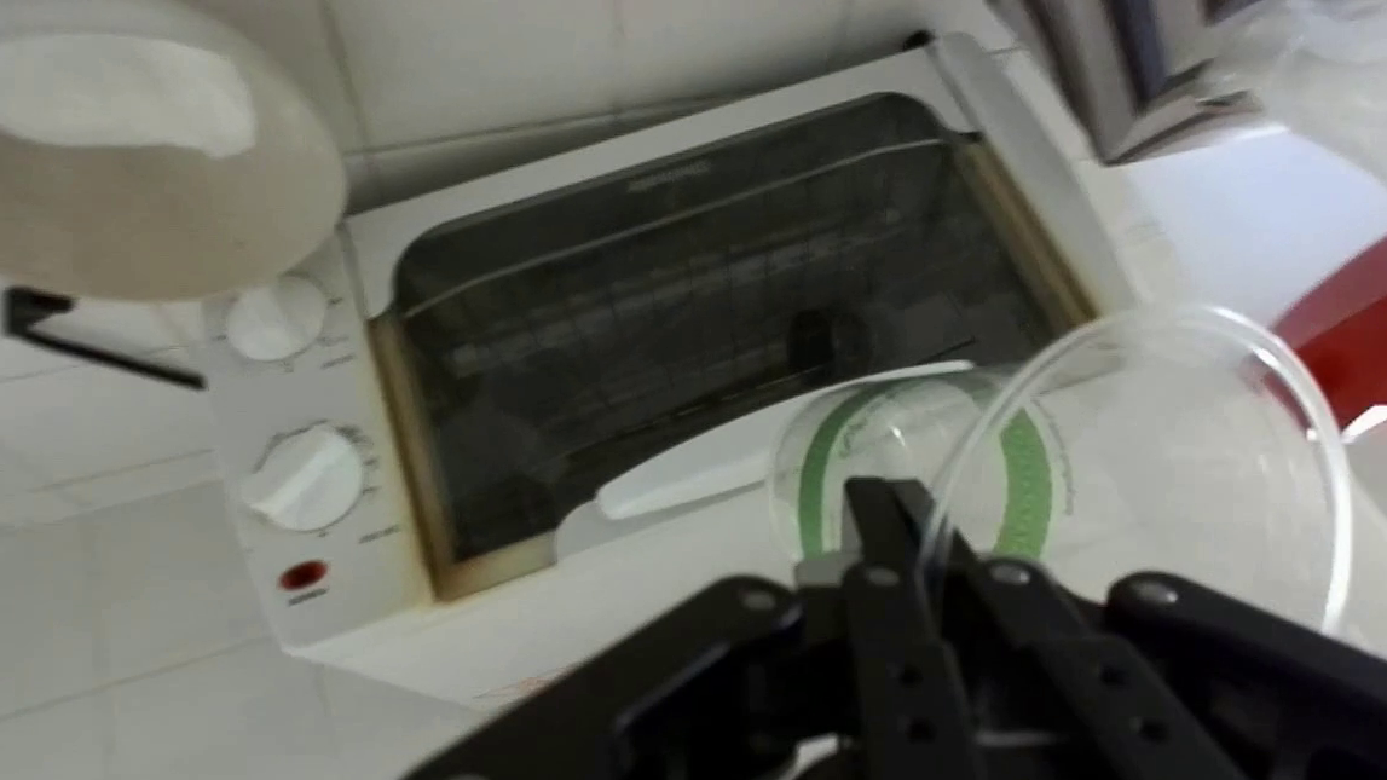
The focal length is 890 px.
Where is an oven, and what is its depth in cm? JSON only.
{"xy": [544, 318], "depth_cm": 40.5}
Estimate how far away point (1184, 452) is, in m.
0.207
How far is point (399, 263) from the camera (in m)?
0.374
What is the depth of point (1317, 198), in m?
0.469
